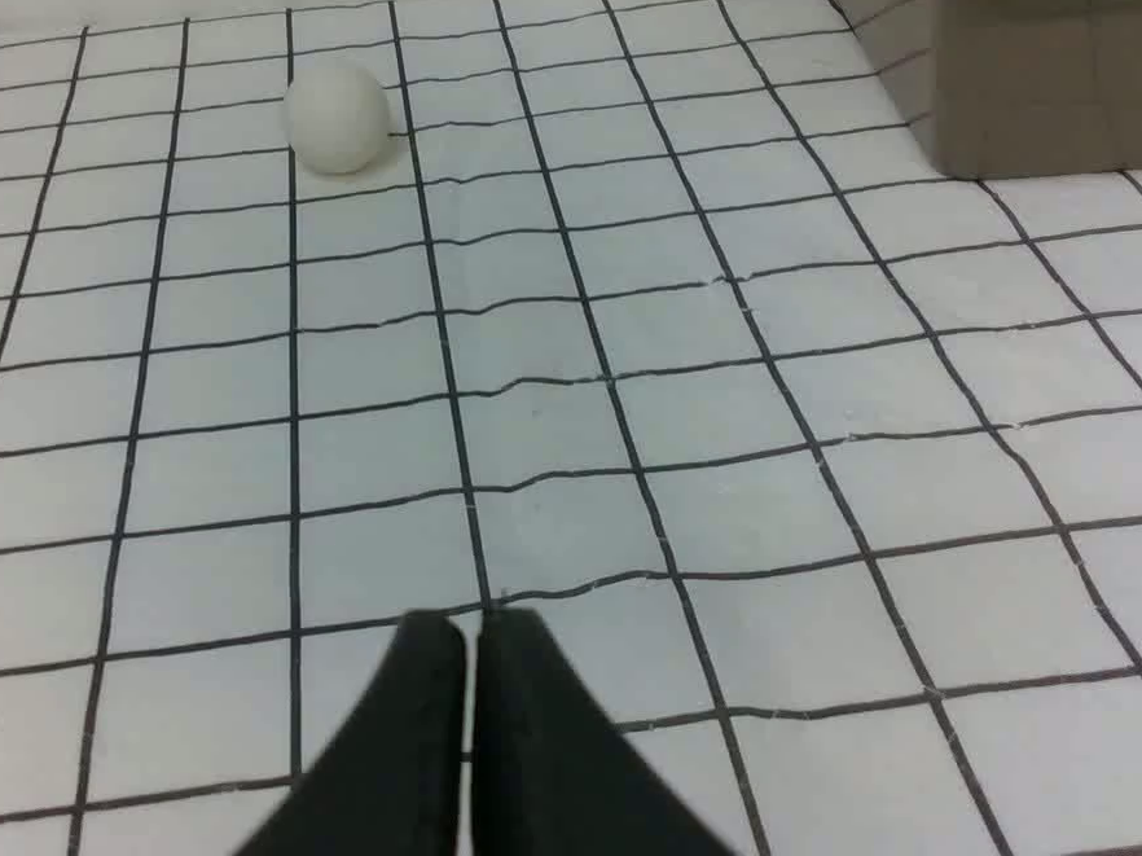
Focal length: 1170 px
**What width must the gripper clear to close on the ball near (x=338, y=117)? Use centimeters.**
That'd be about 4.1 centimeters.

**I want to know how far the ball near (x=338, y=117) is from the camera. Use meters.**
I'd estimate 0.423 meters.

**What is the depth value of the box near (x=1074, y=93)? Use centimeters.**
36.2 centimeters, roughly.

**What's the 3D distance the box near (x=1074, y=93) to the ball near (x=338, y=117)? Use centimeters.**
The distance is about 24.0 centimeters.

